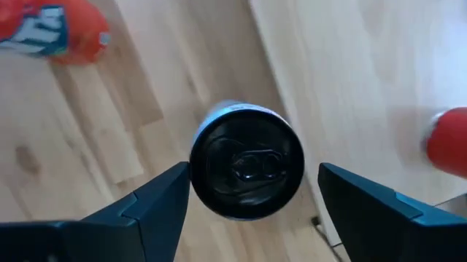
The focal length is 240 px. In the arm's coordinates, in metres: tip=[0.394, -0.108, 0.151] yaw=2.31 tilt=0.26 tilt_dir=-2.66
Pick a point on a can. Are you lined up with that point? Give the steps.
Can: at (246, 159)
Where the gripper would land: (259, 169)
Error right in the picture ≈ -0.007 m
Error up in the picture ≈ 0.005 m
Picture right, in the arm's axes = (cos(yaw), sin(yaw)) = (cos(2.31), sin(2.31)) = (-0.674, 0.739)
Picture up, in the arm's axes = (-sin(yaw), cos(yaw)) = (-0.739, -0.674)
Move = error right × picture right + error up × picture up = -0.007 × (-0.674, 0.739) + 0.005 × (-0.739, -0.674) = (0.001, -0.009) m
Goal = tip + move = (0.394, -0.108) + (0.001, -0.009) = (0.395, -0.117) m
Length of the move = √(0.001² + (-0.009)²) = 0.009 m
Lined up (within 0.02 m)? 0.009 < 0.02, so yes
